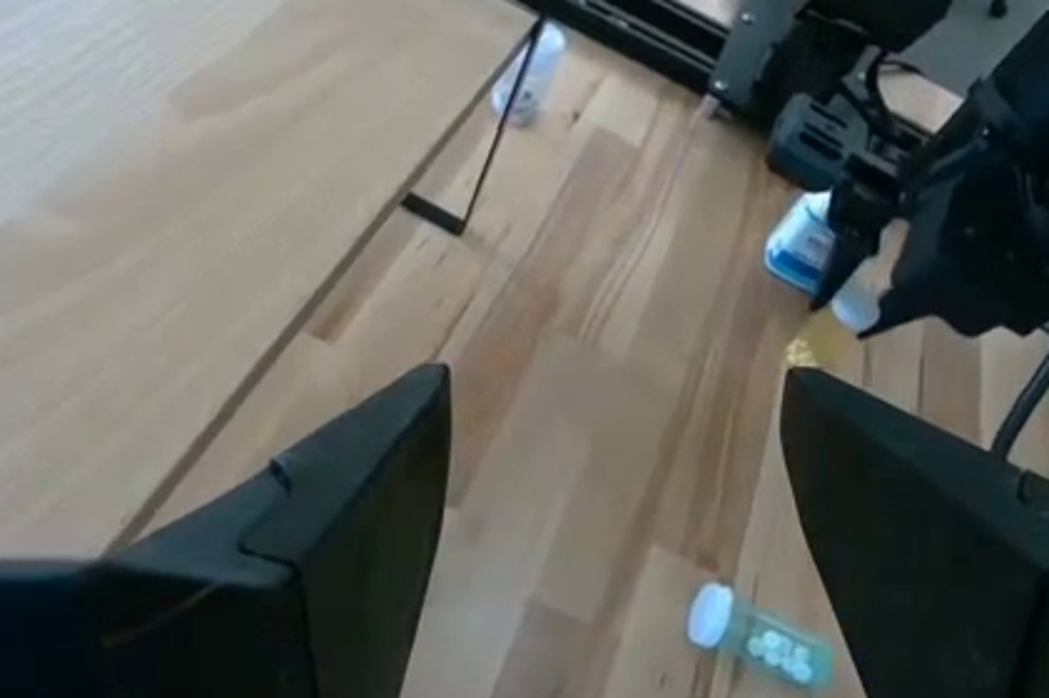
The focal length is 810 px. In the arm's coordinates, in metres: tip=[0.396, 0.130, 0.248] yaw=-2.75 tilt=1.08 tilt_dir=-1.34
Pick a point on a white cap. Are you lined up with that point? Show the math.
White cap: pixel (716, 599)
Where the gripper would land if it went straight down: (464, 641)
Gap right in the picture ≈ 0.136 m
Gap up in the picture ≈ 0.064 m
Picture right, in the arm's axes = (cos(yaw), sin(yaw)) = (cos(-2.75), sin(-2.75)) = (-0.924, -0.382)
Picture up, in the arm's axes = (-sin(yaw), cos(yaw)) = (0.382, -0.924)
Move = gap right · picture right + gap up · picture up = 0.136 · (-0.924, -0.382) + 0.064 · (0.382, -0.924) = (-0.101, -0.111) m
New position = tip + move = (0.396, 0.130) + (-0.101, -0.111) = (0.295, 0.019) m
Length of the move = √((-0.101)² + (-0.111)²) = 0.150 m
Lined up (within 0.02 m)? 0.150 ≥ 0.02, so no
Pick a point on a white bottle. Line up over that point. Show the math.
White bottle: pixel (798, 248)
Where the gripper would land if it went straight down: (464, 641)
Gap right in the picture ≈ 0.211 m
Gap up in the picture ≈ 0.278 m
Picture right, in the arm's axes = (cos(yaw), sin(yaw)) = (cos(-2.75), sin(-2.75)) = (-0.924, -0.382)
Picture up, in the arm's axes = (-sin(yaw), cos(yaw)) = (0.382, -0.924)
Move = gap right · picture right + gap up · picture up = 0.211 · (-0.924, -0.382) + 0.278 · (0.382, -0.924) = (-0.089, -0.337) m
New position = tip + move = (0.396, 0.130) + (-0.089, -0.337) = (0.307, -0.207) m
Length of the move = √((-0.089)² + (-0.337)²) = 0.349 m
Lined up before moving (within 0.02 m)? 0.349 ≥ 0.02, so no
